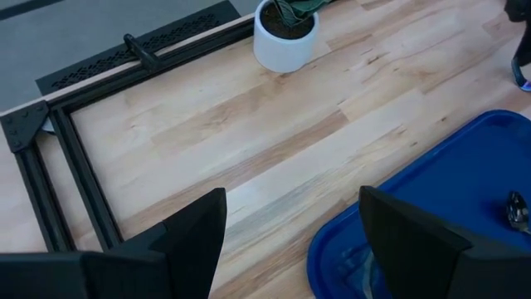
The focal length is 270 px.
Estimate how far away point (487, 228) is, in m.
0.397
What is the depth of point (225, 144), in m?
0.411
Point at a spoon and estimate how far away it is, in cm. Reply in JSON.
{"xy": [517, 210], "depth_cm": 39.3}
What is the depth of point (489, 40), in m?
0.526
